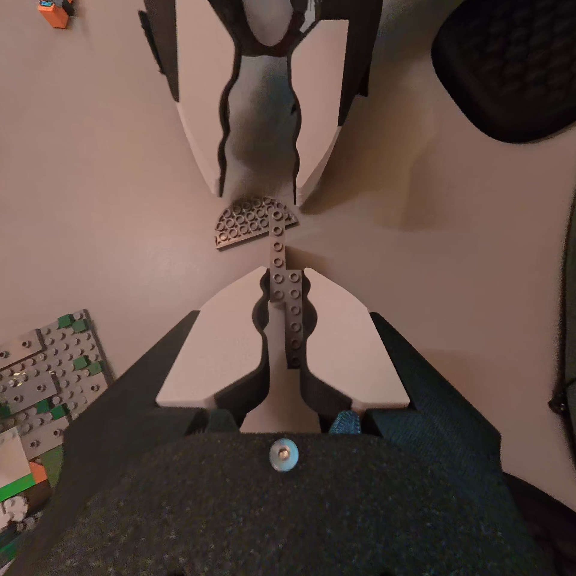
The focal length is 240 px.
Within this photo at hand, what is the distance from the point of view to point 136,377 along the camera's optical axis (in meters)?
0.068

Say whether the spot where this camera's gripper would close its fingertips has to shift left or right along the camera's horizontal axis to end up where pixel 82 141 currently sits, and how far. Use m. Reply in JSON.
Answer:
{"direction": "left", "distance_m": 0.164}

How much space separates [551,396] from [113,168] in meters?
0.368

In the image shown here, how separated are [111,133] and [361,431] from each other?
0.264m

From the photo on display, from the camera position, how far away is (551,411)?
0.171 meters

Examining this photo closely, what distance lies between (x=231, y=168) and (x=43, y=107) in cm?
16.4

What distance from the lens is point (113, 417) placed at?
0.191ft

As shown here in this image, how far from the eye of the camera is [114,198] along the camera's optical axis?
0.619ft

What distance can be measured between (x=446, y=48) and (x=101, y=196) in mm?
295

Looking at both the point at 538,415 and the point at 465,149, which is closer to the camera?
the point at 538,415

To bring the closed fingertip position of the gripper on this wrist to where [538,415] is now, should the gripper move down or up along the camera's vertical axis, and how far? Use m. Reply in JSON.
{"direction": "down", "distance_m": 0.100}

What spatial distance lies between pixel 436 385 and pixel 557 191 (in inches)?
9.14

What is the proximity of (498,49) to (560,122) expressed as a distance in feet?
0.239

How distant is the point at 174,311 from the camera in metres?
0.179

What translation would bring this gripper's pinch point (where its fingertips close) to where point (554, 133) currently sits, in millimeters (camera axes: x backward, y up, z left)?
(-50, 115, -215)

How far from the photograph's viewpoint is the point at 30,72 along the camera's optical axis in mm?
201

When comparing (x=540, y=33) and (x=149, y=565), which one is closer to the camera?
(x=149, y=565)

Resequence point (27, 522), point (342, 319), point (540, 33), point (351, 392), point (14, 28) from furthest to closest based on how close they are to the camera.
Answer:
point (14, 28) > point (540, 33) > point (27, 522) > point (342, 319) > point (351, 392)

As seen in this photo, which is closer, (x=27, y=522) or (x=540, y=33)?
(x=27, y=522)

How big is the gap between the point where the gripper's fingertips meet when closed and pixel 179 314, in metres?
0.091

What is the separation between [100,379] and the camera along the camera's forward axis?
0.166 meters

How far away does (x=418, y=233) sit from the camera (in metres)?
0.186

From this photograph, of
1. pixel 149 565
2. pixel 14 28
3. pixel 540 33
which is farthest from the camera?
pixel 14 28

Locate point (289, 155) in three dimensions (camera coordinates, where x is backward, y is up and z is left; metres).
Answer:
(-0.193, 0.106, -0.001)

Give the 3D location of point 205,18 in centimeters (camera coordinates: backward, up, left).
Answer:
(-10.7, 12.0, 3.7)

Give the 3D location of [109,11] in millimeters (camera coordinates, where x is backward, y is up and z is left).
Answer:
(-207, 237, 153)

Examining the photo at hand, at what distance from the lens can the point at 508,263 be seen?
0.600ft
